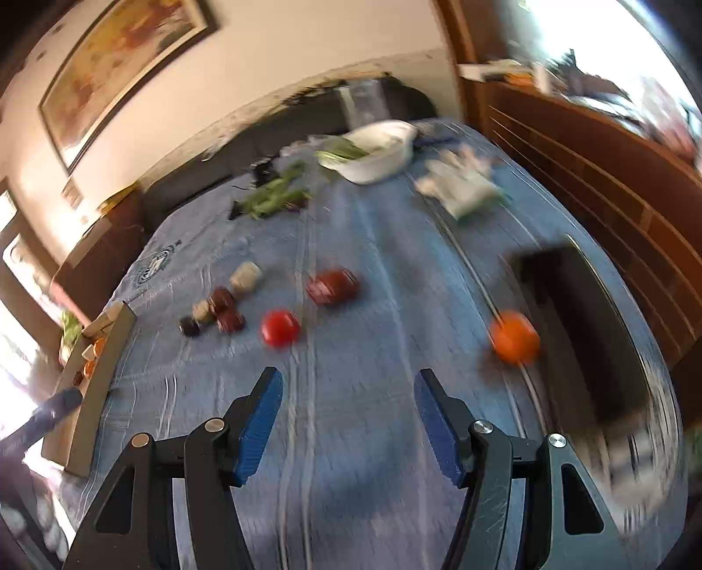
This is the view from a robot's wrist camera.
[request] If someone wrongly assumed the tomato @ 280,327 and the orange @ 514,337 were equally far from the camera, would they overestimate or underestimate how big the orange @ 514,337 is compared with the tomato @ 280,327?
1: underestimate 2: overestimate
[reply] 2
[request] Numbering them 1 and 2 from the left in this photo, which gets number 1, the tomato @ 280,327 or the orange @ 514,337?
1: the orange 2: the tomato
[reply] 2
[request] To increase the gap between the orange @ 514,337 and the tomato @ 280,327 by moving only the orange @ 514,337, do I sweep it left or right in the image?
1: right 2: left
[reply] 1
